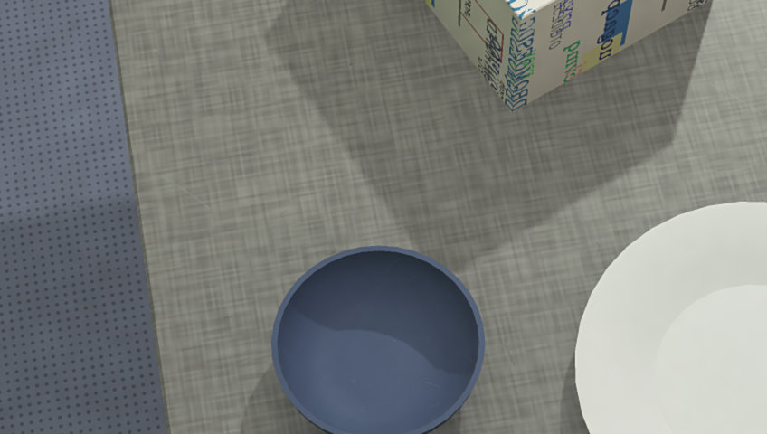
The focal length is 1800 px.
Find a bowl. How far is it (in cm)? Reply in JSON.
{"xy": [378, 343], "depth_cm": 93.4}
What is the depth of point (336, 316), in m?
0.94
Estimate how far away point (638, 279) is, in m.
0.94
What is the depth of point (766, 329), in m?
0.93
